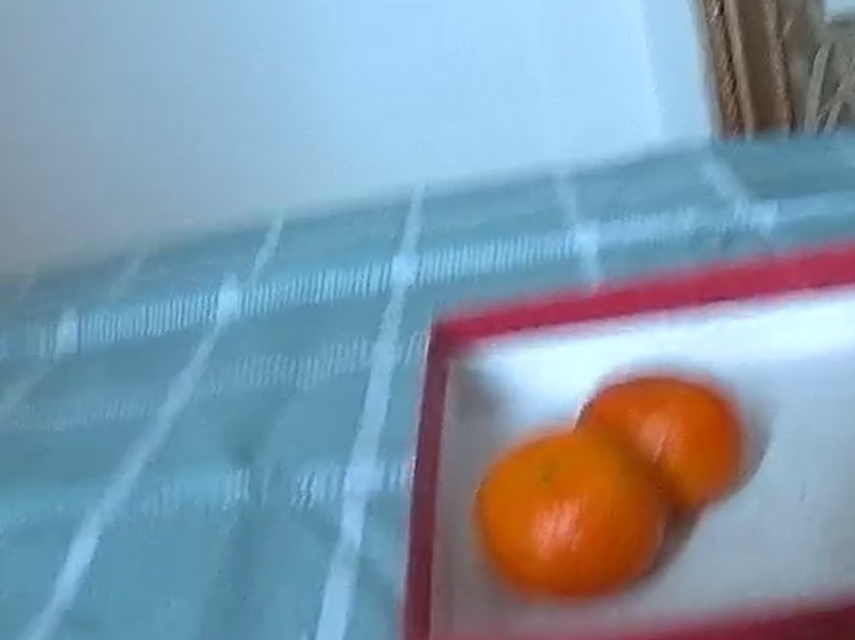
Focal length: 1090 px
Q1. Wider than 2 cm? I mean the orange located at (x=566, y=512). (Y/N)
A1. Y

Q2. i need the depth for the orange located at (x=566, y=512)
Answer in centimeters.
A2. 23.3 cm

